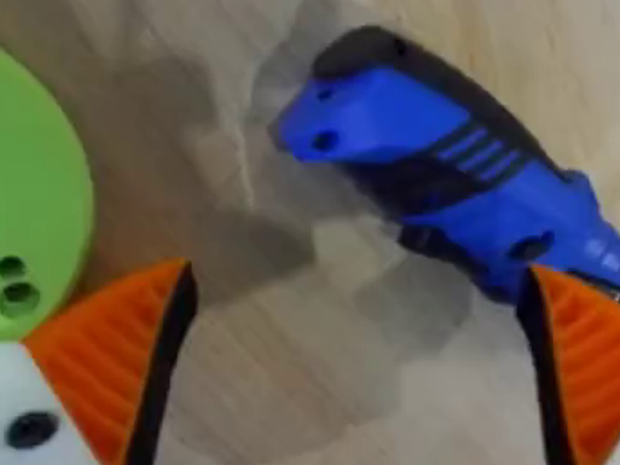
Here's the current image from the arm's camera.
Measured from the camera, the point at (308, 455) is 9.6 inches away.
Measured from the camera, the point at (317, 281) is 8.8 inches away.
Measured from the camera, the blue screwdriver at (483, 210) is 7.7 inches away.
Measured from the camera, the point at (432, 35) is 8.5 inches away.
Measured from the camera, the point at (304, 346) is 9.0 inches away.
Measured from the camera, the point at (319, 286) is 8.9 inches away.
